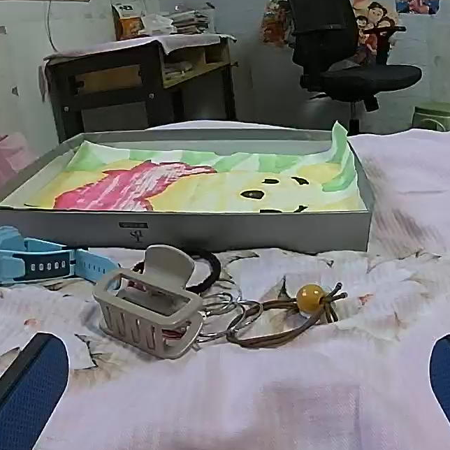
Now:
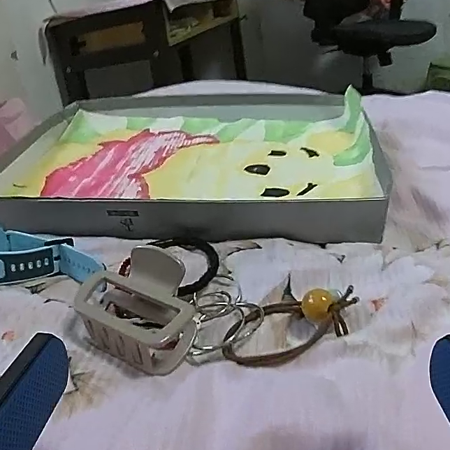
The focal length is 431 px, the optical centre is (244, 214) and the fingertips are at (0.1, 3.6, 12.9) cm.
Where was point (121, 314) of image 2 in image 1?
[136, 304]
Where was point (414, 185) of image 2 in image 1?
[396, 208]
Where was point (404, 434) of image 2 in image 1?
[393, 398]
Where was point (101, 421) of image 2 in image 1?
[120, 391]
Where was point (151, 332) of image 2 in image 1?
[164, 316]
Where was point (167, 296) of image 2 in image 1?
[178, 288]
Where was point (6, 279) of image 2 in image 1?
[26, 278]
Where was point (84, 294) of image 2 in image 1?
[102, 288]
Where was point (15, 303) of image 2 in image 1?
[36, 297]
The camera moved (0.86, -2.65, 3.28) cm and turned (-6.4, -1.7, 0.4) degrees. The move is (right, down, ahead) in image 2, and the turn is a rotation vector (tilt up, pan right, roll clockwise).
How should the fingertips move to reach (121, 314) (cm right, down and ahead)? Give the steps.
In image 1: (136, 304)
Lens distortion: small
Corrected for the turn = (136, 304) rotated by (6.4, 1.7, -0.4) degrees = (152, 255)
Shift in y = 255 − 314 = -59 px
Pixels from centre = 255 − 214 = 41 px
Depth = (focal length × move down − pixels from centre × move ahead) / shift = (431 × (-2.65) − 41 × 3.28) / (-59) = (-1142.15 − 134.48) / (-59) = -1276.63 / (-59) = 21.6 cm
Right of the camera ≈ -6.5 cm
Down from the camera ≈ 5.2 cm
Offset = (right, down, depth) − fingertips = (-6.5, 5.2, 21.6) − (0.1, 3.6, 12.9) = (-6.6, 1.6, 8.7) cm
Between the fingers? no
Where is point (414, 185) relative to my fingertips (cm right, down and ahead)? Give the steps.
In image 1: (396, 208)
Lens distortion: noticeable, but triangulation still works here
Corrected for the turn = (396, 208) rotated by (6.4, 1.7, -0.4) degrees = (412, 158)
Shift in y = 158 − 185 = -27 px
Pixels from centre = 158 − 214 = -56 px
Depth = (focal length × move down − pixels from centre × move ahead) / shift = (431 × (-2.65) − (-56) × 3.28) / (-27) = (-1142.15 − (-183.68)) / (-27) = -958.47 / (-27) = 35.5 cm
Right of the camera ≈ 14.7 cm
Down from the camera ≈ -2.6 cm
Offset = (right, down, depth) − fingertips = (14.7, -2.6, 35.5) − (0.1, 3.6, 12.9) = (14.6, -6.2, 22.6) cm
Between the fingers? no
